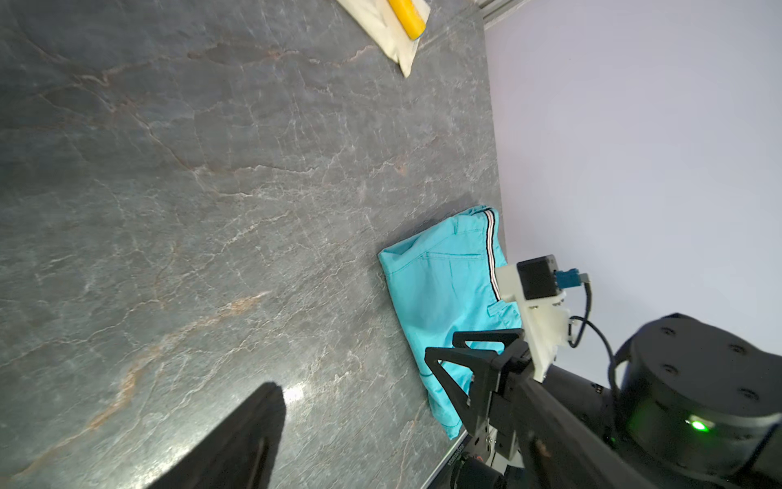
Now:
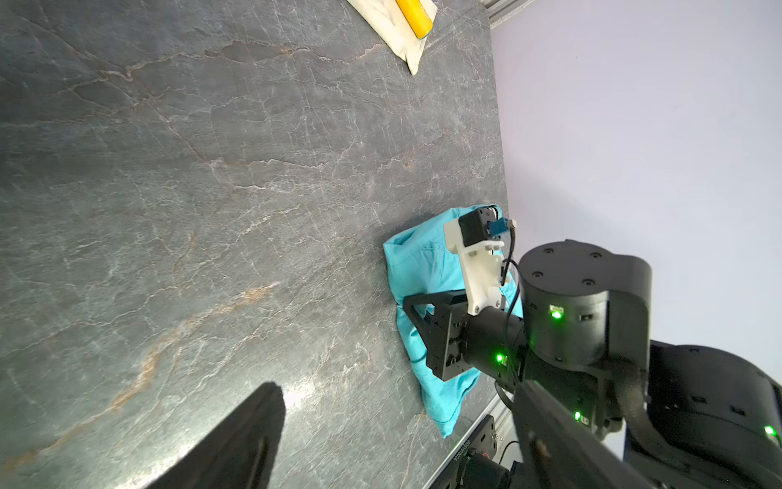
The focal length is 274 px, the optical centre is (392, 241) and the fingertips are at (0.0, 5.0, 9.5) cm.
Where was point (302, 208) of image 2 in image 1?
[291, 215]
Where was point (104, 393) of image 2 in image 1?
[80, 413]
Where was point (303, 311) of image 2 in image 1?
[293, 321]
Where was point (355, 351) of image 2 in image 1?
[347, 360]
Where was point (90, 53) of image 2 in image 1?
[62, 57]
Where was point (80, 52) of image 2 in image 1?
[52, 56]
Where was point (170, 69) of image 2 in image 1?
[150, 73]
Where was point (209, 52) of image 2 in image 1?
[192, 55]
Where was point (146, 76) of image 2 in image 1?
[123, 80]
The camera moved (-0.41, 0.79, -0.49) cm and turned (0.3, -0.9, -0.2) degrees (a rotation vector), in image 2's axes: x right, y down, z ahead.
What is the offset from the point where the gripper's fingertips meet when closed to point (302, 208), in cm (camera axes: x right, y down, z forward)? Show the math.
In image 1: (291, 215)
Lens distortion: small
Without the rotation = (291, 215) rotated by (-0.3, 0.9, 0.2) degrees = (296, 216)
Shift in y = 216 - 208 = 8 px, too small to triangulate
Depth: about 26.5 cm
Right of the camera: about -8.7 cm
Down from the camera: about -3.0 cm
From the fingertips = (right, down, depth) - fingertips = (-8.7, -3.0, 26.5) - (0.0, 5.0, 9.5) = (-8.7, -8.0, 17.0) cm
Is that point where the fingertips would close? no
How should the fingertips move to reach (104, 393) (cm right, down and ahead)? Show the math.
In image 1: (80, 413)
Lens distortion: small
Without the rotation = (80, 413) rotated by (-0.3, 0.9, 0.2) degrees = (88, 411)
Shift in y = 411 - 393 = 18 px
Pixels from centre = 411 - 241 = 170 px
Depth = (focal length * move down - pixels from centre * move ahead) / shift = (274 * 0.79 - 170 * (-0.49)) / 18 = (216.46 - (-83.3)) / 18 = 299.76 / 18 = 16.7 cm
Right of the camera: about -17.7 cm
Down from the camera: about 8.8 cm
From the fingertips = (right, down, depth) - fingertips = (-17.7, 8.8, 16.7) - (0.0, 5.0, 9.5) = (-17.7, 3.8, 7.2) cm
Is that point where the fingertips would close? no
